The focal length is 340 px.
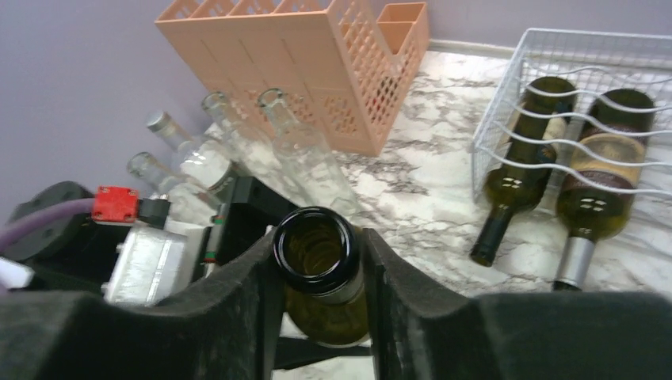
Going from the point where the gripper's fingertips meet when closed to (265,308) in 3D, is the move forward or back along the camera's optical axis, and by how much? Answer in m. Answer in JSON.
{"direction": "back", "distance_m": 0.044}

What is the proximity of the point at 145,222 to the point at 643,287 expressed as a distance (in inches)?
19.92

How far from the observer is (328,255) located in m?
0.138

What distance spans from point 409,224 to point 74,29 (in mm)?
657

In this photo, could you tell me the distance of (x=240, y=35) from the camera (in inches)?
19.04

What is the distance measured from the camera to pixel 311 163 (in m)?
0.430

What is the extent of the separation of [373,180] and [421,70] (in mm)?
276

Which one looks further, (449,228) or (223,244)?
(449,228)

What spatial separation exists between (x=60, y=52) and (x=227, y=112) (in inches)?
16.41

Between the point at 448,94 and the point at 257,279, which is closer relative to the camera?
the point at 257,279

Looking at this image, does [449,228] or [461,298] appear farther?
[449,228]

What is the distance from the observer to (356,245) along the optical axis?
0.400ft

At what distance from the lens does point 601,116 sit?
1.448 feet

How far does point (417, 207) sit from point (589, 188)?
0.221 m

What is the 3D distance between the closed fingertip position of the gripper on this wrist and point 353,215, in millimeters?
411

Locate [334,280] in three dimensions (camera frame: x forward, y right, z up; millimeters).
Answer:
(117, -1, -30)

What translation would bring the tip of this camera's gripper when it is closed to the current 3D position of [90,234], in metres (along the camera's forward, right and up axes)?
(0.062, -0.148, -0.008)

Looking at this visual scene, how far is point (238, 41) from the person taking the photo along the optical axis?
49.7cm

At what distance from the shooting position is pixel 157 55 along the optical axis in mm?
711

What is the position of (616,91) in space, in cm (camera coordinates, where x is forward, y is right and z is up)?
(45.0, 37.0, 13.4)

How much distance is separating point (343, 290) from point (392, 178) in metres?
0.461

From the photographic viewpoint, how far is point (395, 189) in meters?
0.562

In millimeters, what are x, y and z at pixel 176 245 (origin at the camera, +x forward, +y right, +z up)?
(173, -82, -27)

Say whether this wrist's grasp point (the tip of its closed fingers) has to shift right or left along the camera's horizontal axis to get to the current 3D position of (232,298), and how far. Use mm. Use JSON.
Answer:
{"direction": "left", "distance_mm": 18}

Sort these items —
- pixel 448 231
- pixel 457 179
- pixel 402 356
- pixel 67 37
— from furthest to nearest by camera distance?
pixel 67 37 → pixel 457 179 → pixel 448 231 → pixel 402 356

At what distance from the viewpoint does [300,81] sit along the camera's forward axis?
0.517 meters

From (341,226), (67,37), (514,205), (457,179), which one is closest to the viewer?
(341,226)
